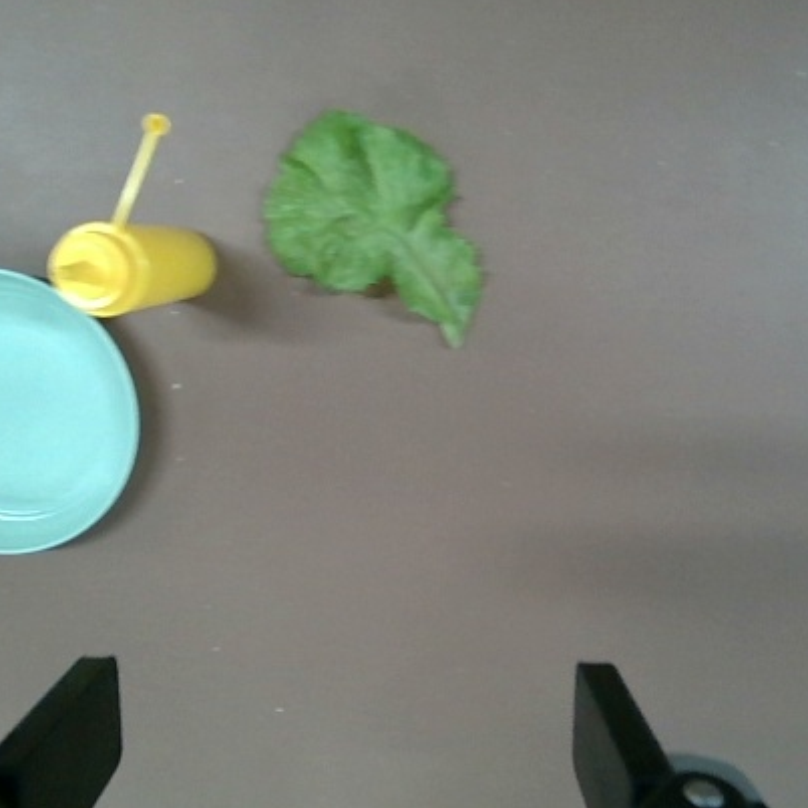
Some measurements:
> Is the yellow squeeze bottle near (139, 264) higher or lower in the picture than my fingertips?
Higher
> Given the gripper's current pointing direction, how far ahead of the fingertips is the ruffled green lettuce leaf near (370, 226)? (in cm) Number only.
36.4
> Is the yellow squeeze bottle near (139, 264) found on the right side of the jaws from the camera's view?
No
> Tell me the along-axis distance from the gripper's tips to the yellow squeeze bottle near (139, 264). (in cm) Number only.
24.6
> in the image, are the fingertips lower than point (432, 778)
No
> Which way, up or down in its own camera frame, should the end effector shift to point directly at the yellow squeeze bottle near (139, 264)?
up
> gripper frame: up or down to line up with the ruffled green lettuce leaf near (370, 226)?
up
